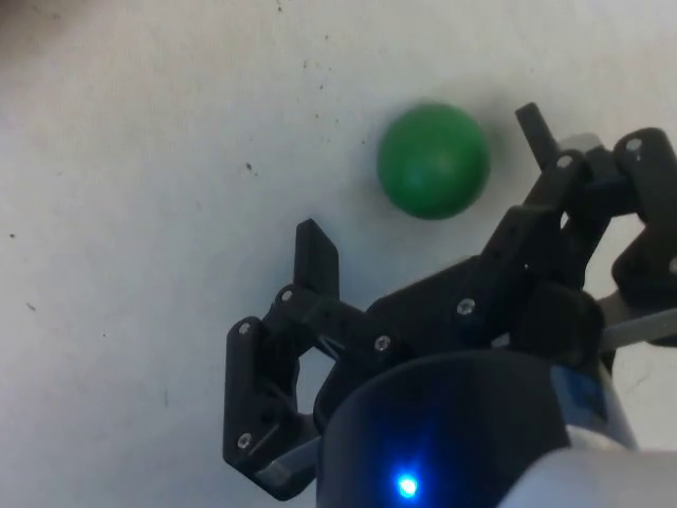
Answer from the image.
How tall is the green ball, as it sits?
Approx. 4.4 centimeters.
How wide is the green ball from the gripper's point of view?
Approx. 4.0 centimeters.
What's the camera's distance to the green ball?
Approx. 22.5 centimeters.
